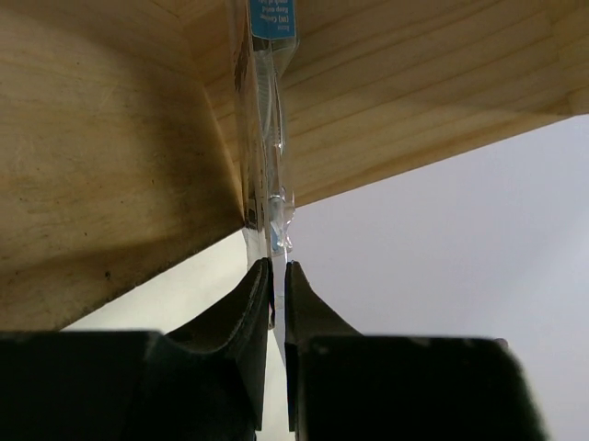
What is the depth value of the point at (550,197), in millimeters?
About 620 mm

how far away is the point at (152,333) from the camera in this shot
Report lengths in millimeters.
About 34 mm

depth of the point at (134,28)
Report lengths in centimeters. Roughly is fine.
About 19 cm

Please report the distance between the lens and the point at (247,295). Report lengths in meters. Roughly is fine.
About 0.10 m

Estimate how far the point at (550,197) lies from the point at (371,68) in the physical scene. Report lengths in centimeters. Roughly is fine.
About 57 cm

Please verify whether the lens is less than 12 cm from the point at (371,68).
No

